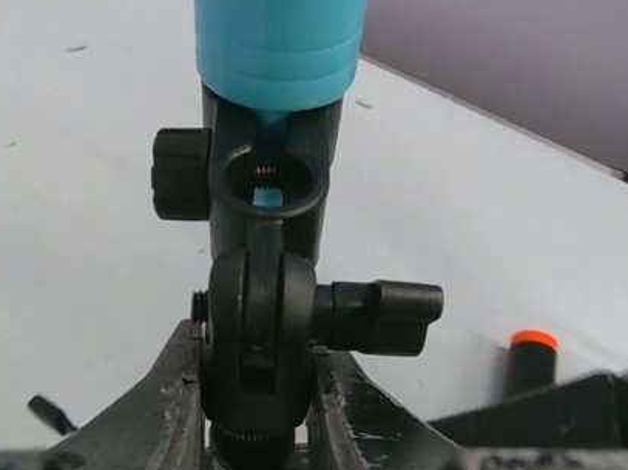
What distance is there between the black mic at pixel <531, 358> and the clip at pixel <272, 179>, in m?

Straight-line distance, the black mic at pixel <531, 358> to the clip at pixel <272, 179>: 0.38 meters.

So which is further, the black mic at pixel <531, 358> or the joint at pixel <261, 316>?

Comparing the joint at pixel <261, 316> and the black mic at pixel <531, 358>, the more distant object is the black mic.

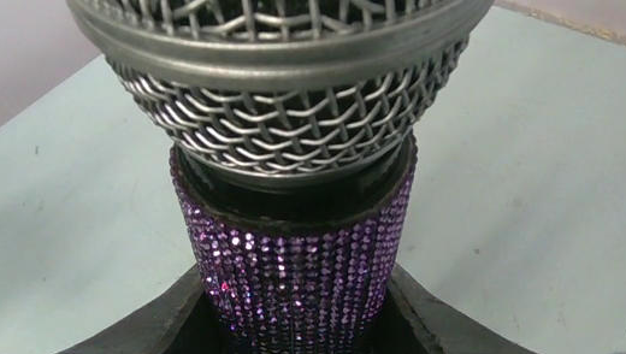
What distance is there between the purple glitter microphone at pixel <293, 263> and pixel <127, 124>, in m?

Straight-line distance, the purple glitter microphone at pixel <293, 263> to pixel <127, 124>: 0.52 meters.

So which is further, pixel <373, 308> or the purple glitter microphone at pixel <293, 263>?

Comparing the purple glitter microphone at pixel <293, 263> and pixel <373, 308>, the more distant object is pixel <373, 308>.

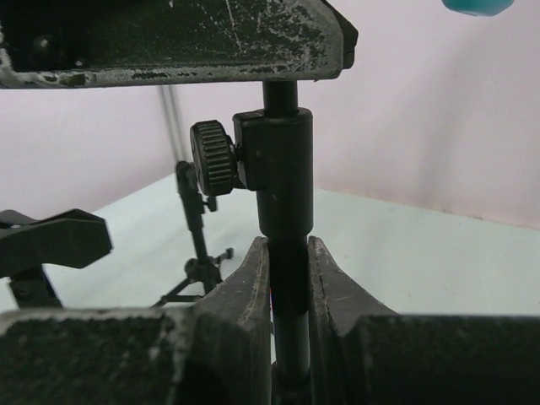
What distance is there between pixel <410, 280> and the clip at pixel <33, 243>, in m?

Straight-line distance, pixel <410, 280> to the clip at pixel <33, 243>: 0.42 meters.

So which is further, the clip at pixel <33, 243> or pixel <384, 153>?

Comparing pixel <384, 153> and the clip at pixel <33, 243>, the more distant object is pixel <384, 153>.

